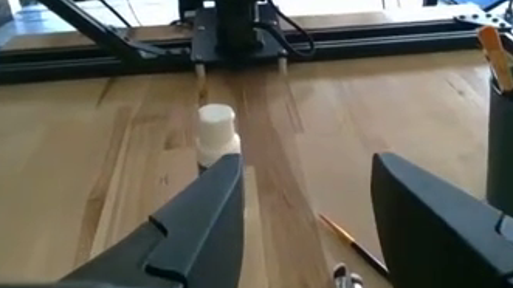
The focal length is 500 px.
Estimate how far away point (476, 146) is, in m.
0.490
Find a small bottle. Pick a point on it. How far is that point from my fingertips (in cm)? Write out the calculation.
Where the fingertips would meet: at (317, 169), depth ≈ 10.9 cm
Small bottle: at (219, 141), depth ≈ 36.3 cm
Forward = object depth - fingertip depth = 36.3 - 10.9 = 25.4 cm
Right of the fingertips ≈ -4.6 cm
Down from the fingertips ≈ 2.3 cm
Total distance = √(forward² + right² + down²) = √(25.4² + (-4.6)² + 2.3²) = 25.9 cm
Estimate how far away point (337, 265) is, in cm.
36.3
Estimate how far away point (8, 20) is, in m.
3.358
